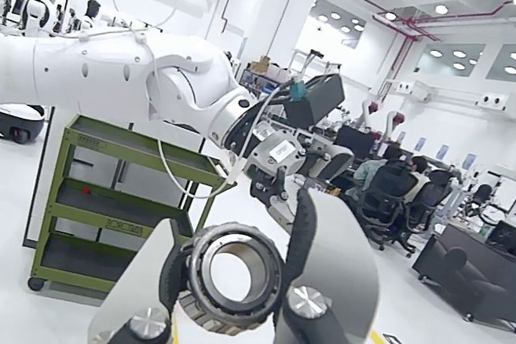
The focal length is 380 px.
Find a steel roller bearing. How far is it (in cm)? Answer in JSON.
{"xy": [218, 313], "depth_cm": 11.4}
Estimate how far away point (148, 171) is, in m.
1.80
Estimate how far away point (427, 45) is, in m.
6.22
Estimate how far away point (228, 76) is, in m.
0.47
